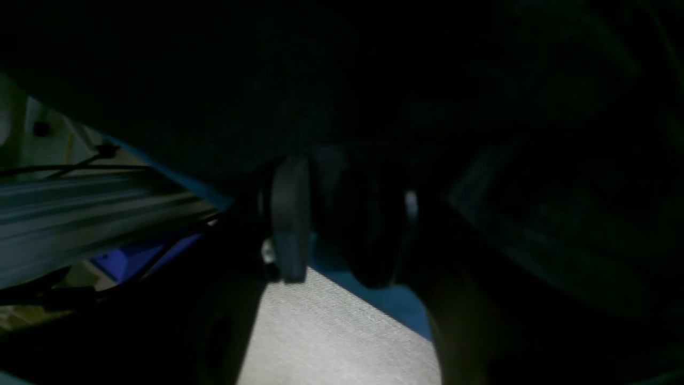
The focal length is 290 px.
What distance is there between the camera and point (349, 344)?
1.001m

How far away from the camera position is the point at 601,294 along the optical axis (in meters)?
0.121

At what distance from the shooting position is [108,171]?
311mm

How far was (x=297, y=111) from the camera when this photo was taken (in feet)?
0.477

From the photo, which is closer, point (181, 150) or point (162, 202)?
point (181, 150)

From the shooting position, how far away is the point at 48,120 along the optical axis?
992 millimetres

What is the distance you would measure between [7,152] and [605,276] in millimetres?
1644

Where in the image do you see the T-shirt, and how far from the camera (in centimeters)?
(373, 80), 13.1 centimeters

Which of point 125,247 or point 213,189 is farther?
point 125,247

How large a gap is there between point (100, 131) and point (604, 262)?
273 mm

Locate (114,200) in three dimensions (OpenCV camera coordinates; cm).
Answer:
(-22.3, 0.7, 28.5)

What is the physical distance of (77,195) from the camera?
0.263m

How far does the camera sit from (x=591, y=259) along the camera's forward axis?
120 millimetres

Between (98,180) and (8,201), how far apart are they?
0.222 ft

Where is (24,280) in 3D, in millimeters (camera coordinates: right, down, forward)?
(-262, 72, 236)

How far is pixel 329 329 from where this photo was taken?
3.302 feet

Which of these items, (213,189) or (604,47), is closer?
(604,47)

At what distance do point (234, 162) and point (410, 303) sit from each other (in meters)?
0.120
